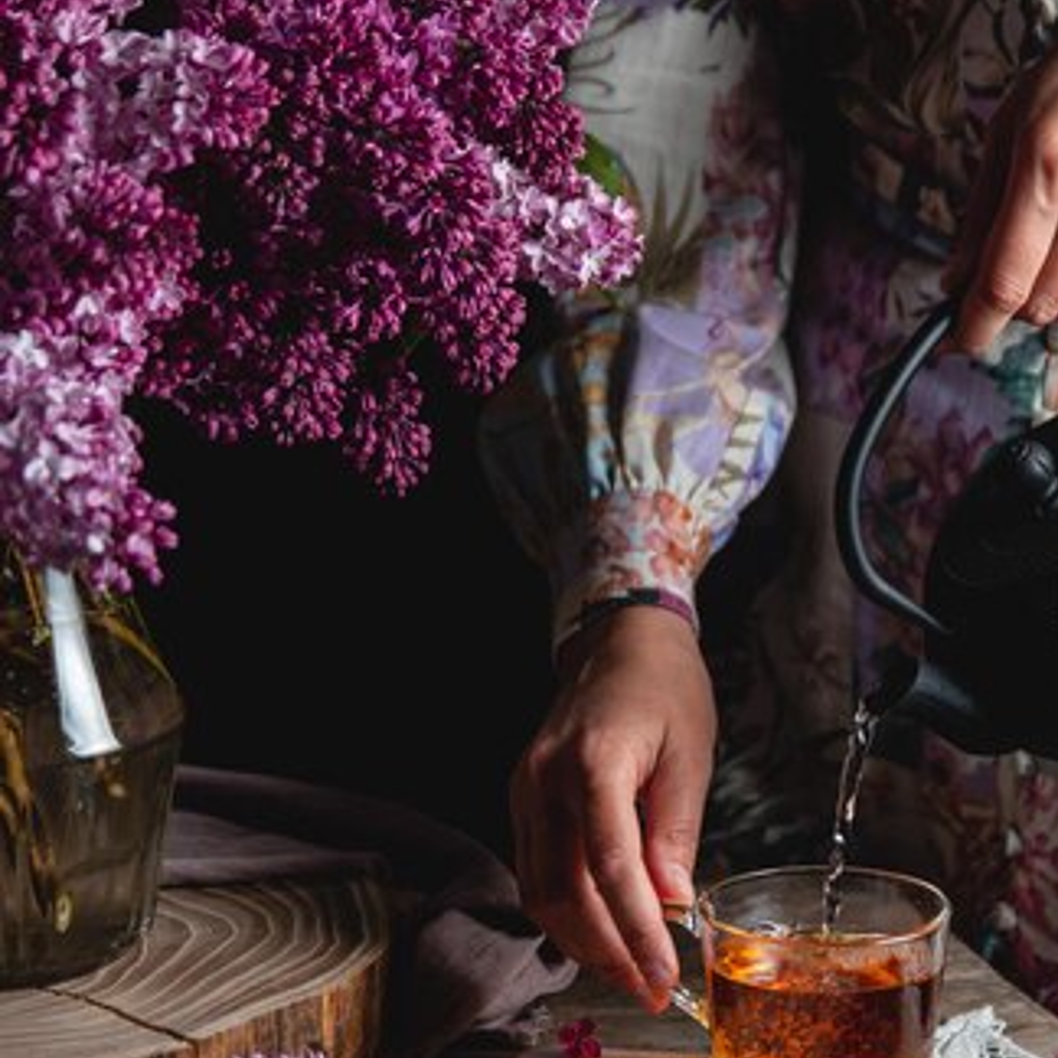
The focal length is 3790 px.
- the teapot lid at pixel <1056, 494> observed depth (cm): 138.8
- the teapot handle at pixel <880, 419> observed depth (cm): 136.2
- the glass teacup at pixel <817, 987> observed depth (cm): 137.4
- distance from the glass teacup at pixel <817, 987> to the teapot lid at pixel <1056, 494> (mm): 200
